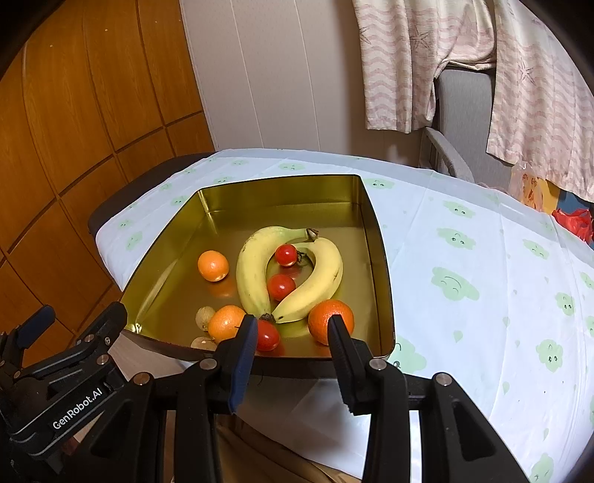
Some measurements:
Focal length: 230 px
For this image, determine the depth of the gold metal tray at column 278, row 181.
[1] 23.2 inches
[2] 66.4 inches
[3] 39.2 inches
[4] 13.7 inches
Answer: 4
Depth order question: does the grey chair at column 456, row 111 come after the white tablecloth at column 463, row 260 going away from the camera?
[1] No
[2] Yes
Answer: 2
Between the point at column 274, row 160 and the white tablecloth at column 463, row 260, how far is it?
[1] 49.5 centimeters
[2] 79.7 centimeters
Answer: 1
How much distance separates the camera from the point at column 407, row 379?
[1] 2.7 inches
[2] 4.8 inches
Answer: 1
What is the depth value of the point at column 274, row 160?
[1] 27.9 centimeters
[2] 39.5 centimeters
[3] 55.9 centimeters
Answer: 3
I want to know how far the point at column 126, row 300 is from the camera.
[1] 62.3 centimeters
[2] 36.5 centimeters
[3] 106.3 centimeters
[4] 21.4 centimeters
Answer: 4
